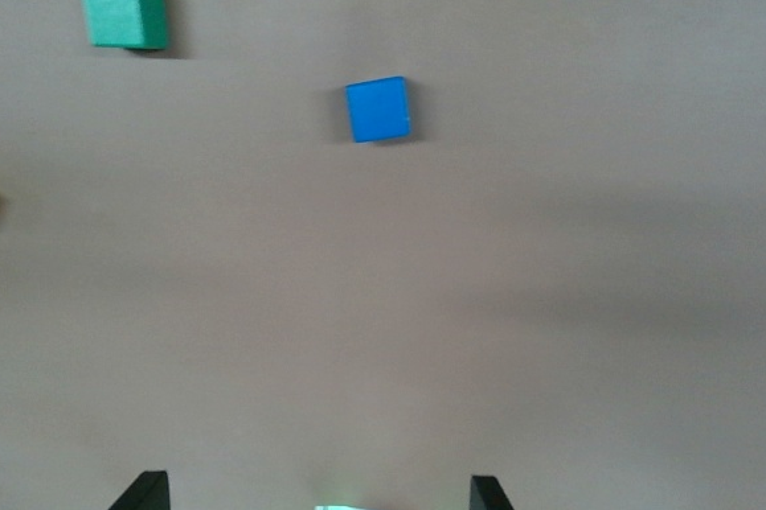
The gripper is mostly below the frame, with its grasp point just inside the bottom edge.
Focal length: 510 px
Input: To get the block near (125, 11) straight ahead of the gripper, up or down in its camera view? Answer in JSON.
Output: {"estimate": "up"}
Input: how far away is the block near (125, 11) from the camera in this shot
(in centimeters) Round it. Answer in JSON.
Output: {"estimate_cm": 43}
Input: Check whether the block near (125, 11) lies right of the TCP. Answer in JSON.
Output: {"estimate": false}
